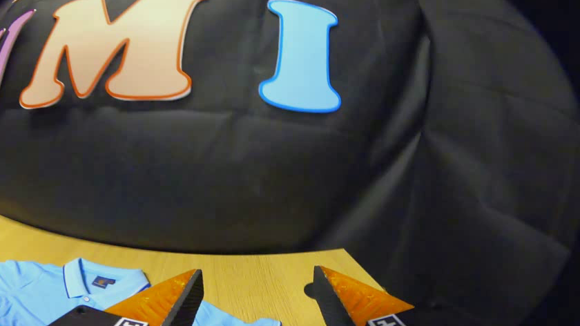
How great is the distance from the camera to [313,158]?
433 millimetres

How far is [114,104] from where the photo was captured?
0.260m

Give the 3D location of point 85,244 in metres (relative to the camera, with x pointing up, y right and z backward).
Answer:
(-0.193, -0.424, -0.280)

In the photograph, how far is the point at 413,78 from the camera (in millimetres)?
532

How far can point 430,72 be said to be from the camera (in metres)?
0.561

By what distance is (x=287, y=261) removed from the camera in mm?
417

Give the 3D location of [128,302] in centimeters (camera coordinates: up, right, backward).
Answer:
(-8.1, -7.9, -6.6)

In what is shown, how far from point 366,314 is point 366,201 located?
19.84 inches

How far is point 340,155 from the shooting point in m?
0.460

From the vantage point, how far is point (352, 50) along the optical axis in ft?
1.384

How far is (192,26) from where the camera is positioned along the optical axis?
28.9 cm

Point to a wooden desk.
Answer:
(259, 286)

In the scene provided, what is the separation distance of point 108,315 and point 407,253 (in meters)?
0.779

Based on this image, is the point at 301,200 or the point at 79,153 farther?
the point at 301,200

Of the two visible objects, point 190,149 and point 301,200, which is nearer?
point 190,149

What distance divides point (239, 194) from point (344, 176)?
0.235 m

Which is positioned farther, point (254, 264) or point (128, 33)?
point (254, 264)

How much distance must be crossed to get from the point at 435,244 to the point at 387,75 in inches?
22.03
